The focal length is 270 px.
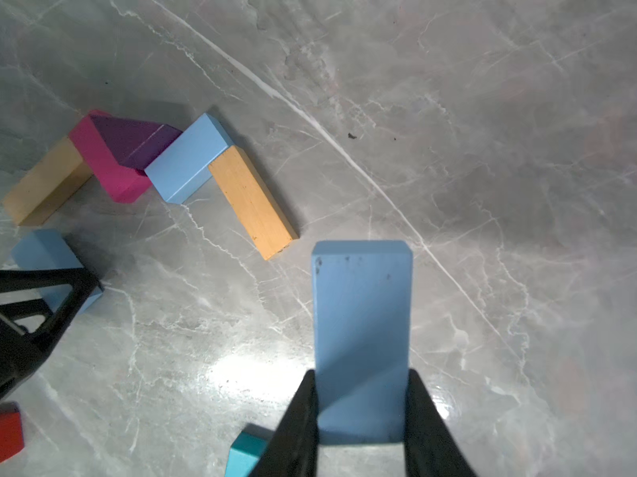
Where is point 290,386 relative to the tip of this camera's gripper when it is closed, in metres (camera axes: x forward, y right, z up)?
(0.109, -0.031, -0.053)

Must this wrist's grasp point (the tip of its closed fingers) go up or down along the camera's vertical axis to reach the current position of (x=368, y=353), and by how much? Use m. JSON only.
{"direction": "up", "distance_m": 0.018}

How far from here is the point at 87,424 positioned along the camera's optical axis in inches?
9.59

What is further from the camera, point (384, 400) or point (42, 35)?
point (42, 35)

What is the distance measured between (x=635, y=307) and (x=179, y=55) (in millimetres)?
362

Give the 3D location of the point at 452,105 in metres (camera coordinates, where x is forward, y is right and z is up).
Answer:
(0.174, 0.092, 0.085)

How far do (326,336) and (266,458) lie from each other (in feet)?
0.097

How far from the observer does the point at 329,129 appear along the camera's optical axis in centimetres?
19.3

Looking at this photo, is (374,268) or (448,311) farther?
(448,311)

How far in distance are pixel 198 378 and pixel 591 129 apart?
32.4 centimetres

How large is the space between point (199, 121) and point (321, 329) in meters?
0.178

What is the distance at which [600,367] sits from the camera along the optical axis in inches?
6.17

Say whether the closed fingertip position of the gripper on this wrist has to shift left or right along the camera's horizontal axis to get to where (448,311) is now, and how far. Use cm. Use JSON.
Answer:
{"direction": "right", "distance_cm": 7.9}

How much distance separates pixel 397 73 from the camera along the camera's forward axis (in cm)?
18.1

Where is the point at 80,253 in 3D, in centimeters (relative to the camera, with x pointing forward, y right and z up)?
(24.1, -19.2, -1.1)

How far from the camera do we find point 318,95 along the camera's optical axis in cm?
19.4

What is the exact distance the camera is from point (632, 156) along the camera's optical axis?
150mm

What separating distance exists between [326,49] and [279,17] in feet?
0.141

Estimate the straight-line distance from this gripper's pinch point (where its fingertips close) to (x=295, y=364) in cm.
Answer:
11.7

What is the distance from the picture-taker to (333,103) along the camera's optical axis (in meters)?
0.192

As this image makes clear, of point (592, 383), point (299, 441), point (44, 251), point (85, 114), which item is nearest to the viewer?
point (299, 441)

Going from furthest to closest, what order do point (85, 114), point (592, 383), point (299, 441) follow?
point (85, 114), point (592, 383), point (299, 441)

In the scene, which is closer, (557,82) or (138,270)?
(557,82)

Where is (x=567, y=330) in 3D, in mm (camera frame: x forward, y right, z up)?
(161, 165, -57)

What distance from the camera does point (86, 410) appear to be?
243 mm

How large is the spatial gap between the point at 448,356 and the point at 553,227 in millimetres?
107

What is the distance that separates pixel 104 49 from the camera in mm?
232
